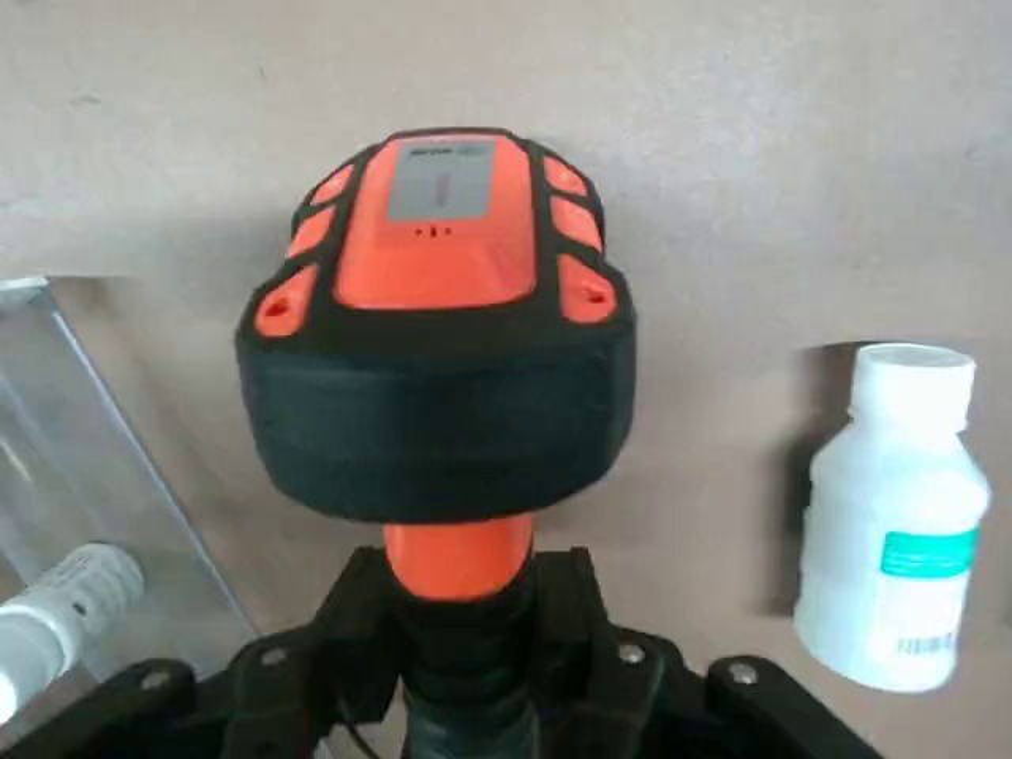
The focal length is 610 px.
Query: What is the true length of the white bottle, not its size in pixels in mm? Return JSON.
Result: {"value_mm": 104}
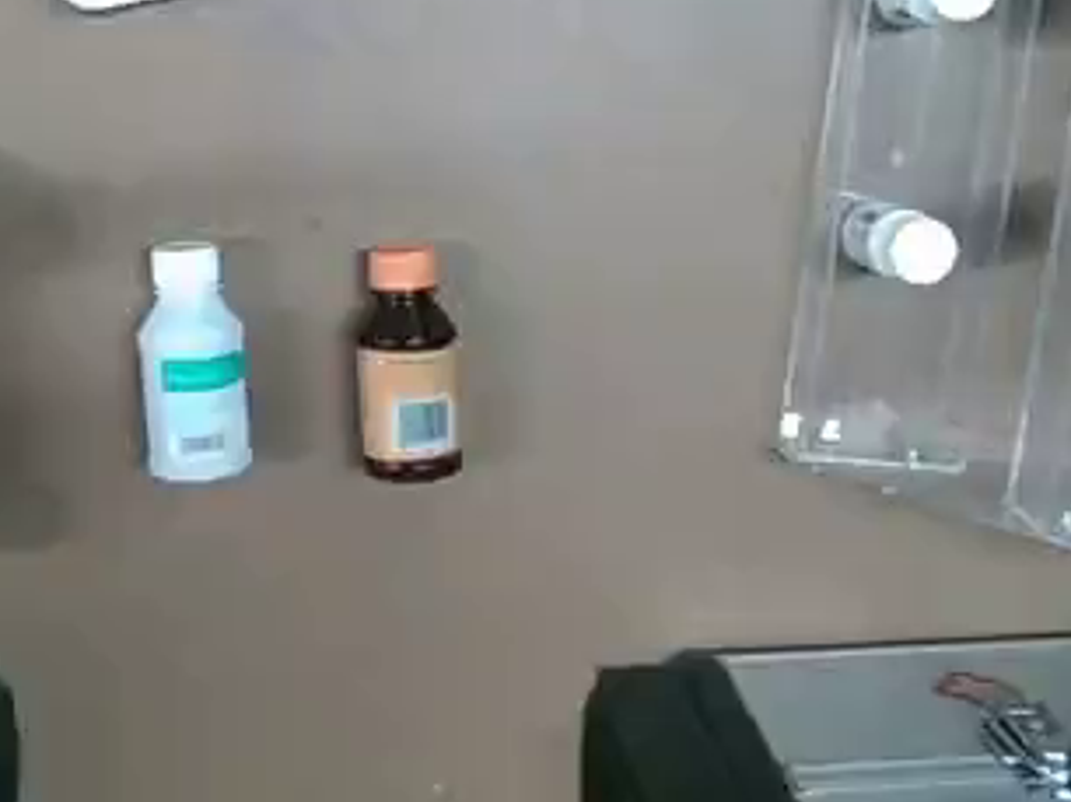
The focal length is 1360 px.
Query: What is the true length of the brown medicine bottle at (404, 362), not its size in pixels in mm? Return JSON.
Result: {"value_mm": 100}
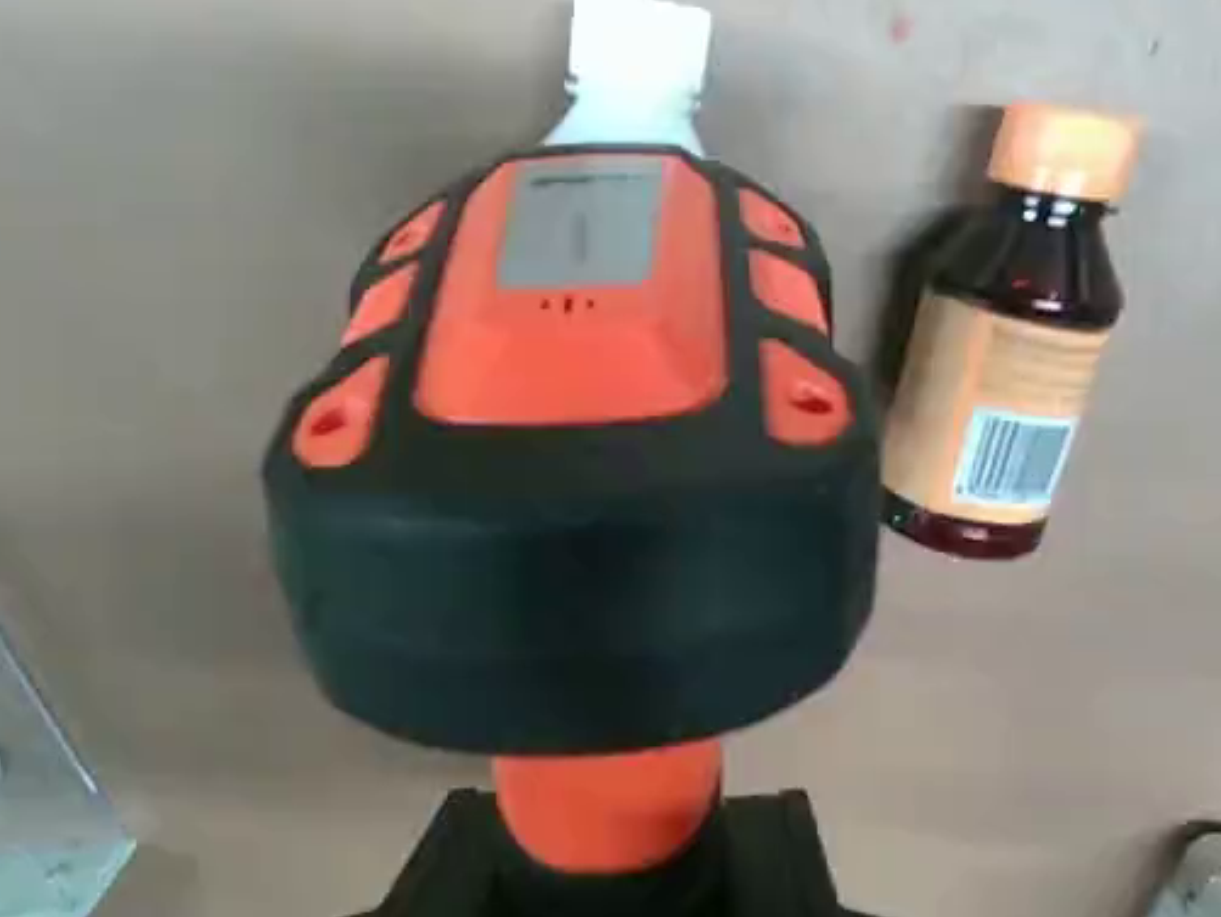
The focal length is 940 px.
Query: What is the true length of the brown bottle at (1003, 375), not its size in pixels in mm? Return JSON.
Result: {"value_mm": 99}
